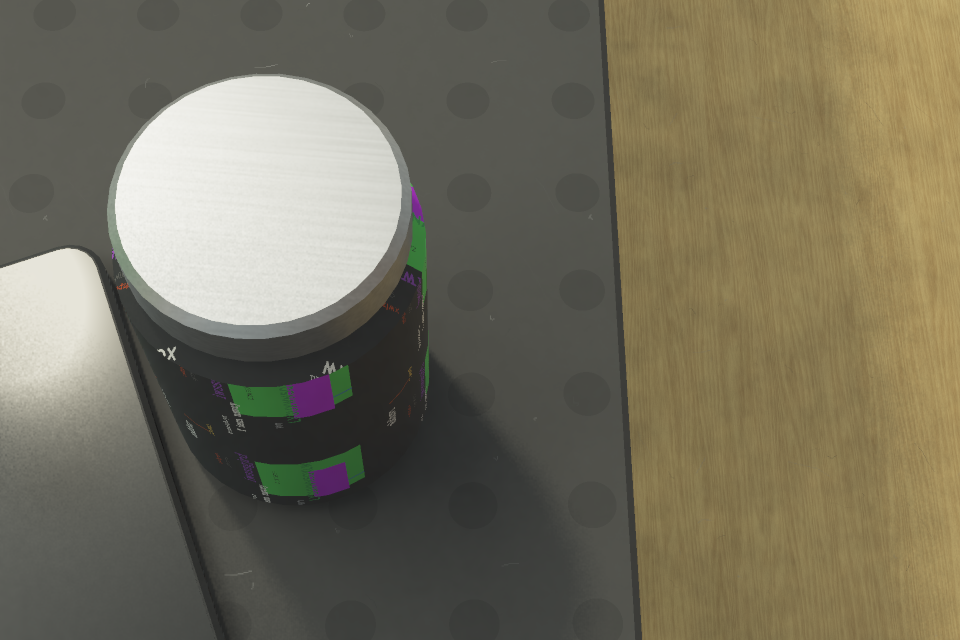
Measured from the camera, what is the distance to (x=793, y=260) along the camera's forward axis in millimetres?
1416

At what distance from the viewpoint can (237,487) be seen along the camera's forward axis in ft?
1.21

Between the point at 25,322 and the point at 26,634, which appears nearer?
the point at 26,634

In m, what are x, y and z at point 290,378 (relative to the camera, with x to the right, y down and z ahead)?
(-0.038, 0.012, 0.301)

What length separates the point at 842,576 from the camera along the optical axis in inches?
50.71

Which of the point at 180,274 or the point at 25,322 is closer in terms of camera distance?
the point at 180,274

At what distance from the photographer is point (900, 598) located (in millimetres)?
1281

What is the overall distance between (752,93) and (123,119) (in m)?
1.15

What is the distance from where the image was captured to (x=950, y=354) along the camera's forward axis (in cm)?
137.9

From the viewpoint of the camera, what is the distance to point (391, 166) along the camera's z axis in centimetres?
30.0

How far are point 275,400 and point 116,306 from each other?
10.3cm

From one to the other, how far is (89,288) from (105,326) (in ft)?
0.04

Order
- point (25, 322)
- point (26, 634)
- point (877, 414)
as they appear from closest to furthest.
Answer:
1. point (26, 634)
2. point (25, 322)
3. point (877, 414)

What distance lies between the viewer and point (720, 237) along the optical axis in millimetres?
1425

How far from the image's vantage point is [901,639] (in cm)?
126.6

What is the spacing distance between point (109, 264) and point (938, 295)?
113.2cm

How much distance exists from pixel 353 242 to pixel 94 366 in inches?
4.76

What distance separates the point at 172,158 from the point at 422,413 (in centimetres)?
10.7

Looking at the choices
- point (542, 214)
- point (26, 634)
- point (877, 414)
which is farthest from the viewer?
point (877, 414)

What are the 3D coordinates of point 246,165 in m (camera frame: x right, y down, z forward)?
(-0.047, -0.031, 0.299)

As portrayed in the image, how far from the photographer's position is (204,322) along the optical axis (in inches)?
11.23

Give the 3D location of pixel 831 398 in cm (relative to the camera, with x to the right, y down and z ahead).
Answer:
(32.1, 7.2, 135.8)
